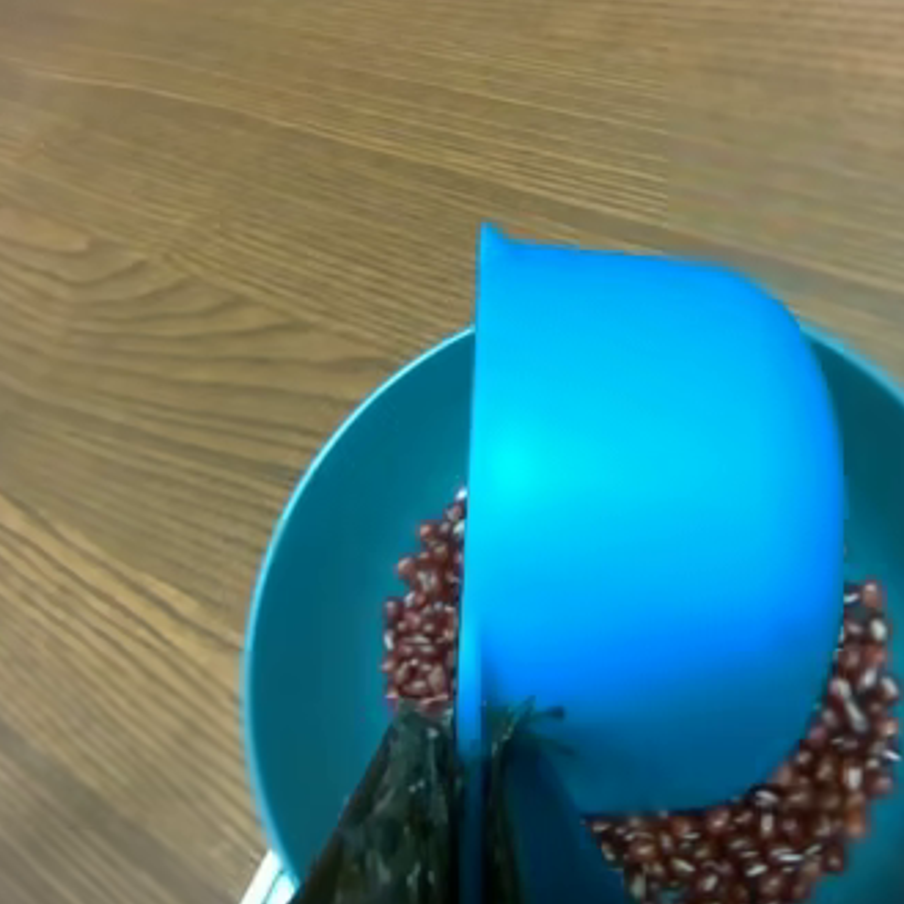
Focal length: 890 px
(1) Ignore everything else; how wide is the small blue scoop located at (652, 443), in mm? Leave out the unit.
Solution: 43
